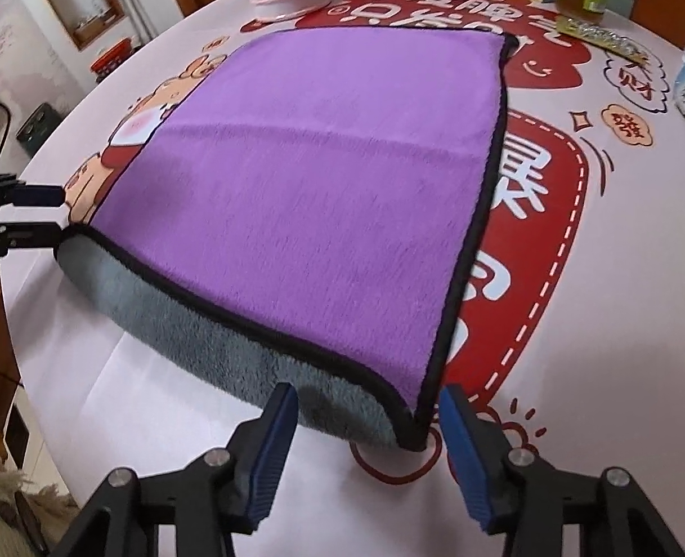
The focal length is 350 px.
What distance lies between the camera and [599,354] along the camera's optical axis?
12.9 centimetres

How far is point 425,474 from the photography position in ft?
0.410

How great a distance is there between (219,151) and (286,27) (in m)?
0.238

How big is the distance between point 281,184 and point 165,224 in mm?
86

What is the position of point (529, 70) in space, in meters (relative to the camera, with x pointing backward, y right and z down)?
(-0.228, 0.158, -0.187)

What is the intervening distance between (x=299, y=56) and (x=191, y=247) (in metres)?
0.214

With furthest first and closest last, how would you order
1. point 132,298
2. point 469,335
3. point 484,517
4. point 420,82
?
point 420,82, point 132,298, point 469,335, point 484,517

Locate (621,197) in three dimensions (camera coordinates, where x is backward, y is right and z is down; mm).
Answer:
(-161, 175, -55)

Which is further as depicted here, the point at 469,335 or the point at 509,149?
the point at 509,149

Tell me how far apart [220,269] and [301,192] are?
6.4 cm

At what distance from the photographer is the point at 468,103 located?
20.6 centimetres

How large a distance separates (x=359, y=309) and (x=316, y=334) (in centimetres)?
2.3

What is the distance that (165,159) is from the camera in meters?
0.245

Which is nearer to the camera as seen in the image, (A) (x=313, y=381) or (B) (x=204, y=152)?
(A) (x=313, y=381)

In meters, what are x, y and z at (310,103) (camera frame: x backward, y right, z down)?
(-0.235, -0.026, -0.132)

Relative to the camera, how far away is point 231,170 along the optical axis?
0.717 feet

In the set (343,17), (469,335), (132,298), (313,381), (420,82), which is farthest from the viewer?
(343,17)

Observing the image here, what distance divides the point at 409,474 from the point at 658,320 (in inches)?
6.15

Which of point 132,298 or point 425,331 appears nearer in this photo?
point 425,331

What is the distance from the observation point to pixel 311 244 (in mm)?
179

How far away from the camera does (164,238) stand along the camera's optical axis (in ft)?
0.676

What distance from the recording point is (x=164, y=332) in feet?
0.515

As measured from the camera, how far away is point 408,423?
11.5cm
